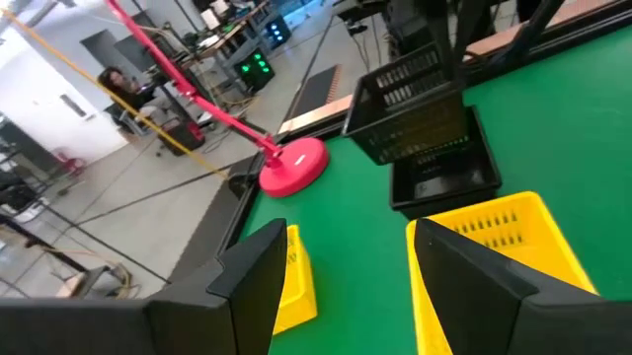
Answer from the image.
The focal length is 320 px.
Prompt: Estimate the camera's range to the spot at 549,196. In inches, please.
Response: Approximately 13.2 inches.

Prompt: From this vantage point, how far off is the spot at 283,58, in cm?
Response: The depth is 529.9 centimetres.

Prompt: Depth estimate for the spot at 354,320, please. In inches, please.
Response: The depth is 13.6 inches.

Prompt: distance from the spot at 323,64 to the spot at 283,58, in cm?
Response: Estimated: 150.5 centimetres.

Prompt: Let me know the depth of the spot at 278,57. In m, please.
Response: Looks like 5.412 metres.

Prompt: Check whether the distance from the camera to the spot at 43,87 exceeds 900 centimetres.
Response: Nope

